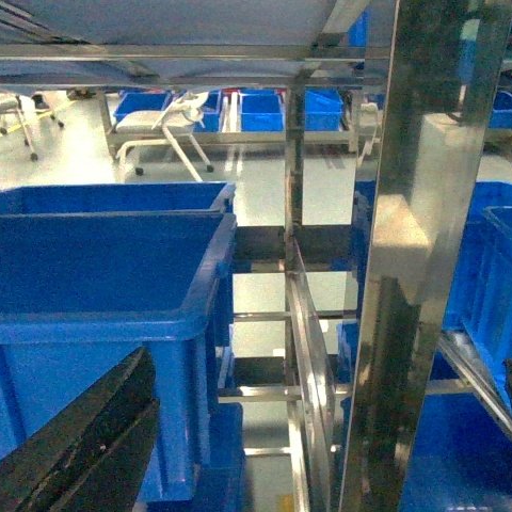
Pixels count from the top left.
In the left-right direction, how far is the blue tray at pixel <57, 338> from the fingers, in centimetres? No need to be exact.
Left by 16cm

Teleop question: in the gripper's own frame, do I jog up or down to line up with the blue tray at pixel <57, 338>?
Down

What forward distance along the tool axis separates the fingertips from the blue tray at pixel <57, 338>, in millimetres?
136mm

